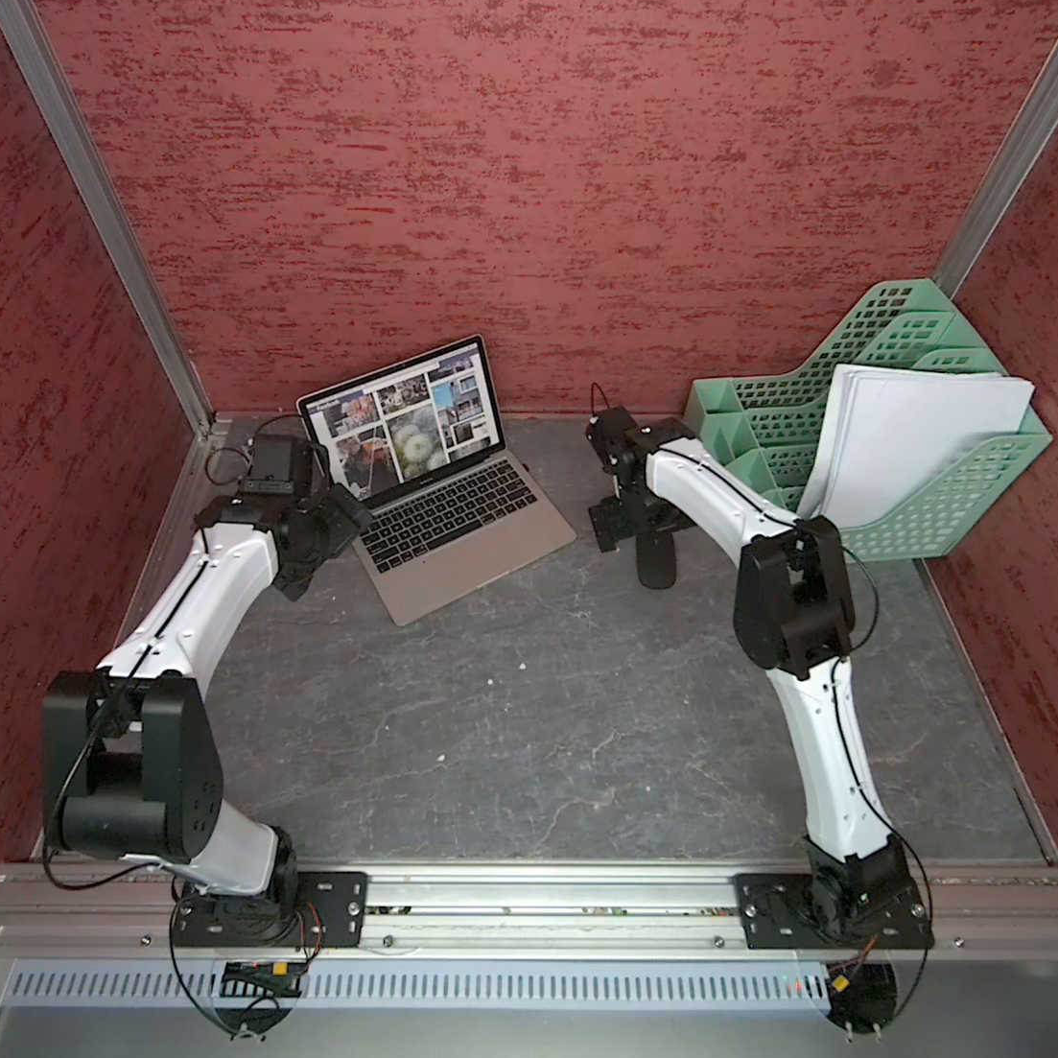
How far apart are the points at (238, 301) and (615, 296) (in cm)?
58.7
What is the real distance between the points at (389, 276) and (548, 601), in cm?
53.9
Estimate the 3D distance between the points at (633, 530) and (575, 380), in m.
0.376
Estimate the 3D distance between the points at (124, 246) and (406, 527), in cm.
56.4
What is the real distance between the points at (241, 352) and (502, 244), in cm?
48.4
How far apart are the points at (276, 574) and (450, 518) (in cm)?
47.2
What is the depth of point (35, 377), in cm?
83.0
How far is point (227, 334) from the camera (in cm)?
113.2
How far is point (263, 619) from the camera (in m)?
0.980
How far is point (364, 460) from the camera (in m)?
1.066
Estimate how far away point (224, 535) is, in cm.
59.0
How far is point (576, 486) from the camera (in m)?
1.141
